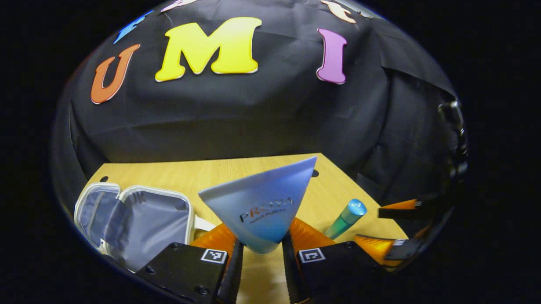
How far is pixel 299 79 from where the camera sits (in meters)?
0.41

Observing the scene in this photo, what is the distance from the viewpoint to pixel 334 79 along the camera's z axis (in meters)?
0.43

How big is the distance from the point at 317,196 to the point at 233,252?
1.070ft

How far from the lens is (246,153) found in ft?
1.63

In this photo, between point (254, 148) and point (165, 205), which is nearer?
point (165, 205)

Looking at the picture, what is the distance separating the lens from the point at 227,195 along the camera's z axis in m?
0.06

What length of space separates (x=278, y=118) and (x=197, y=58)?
0.36 meters

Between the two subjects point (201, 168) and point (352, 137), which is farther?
point (352, 137)

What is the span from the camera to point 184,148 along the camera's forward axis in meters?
0.42

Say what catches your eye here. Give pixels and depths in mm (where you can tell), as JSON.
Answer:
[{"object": "bottle", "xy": [346, 217], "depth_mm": 169}, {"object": "suitcase", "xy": [137, 217]}, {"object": "tube", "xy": [262, 202], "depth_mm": 67}, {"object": "table", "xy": [170, 177], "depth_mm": 356}]

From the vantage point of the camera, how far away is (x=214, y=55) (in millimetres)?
307

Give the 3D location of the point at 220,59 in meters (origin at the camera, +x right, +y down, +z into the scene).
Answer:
(-0.150, -0.324, 0.319)

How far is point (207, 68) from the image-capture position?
322 millimetres

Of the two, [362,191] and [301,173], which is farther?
[362,191]

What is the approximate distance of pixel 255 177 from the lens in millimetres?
63

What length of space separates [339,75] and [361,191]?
49.3 centimetres

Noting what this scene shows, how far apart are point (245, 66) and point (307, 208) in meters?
0.49

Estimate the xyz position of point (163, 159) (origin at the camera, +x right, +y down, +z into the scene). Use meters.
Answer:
(-0.399, 0.030, 0.410)
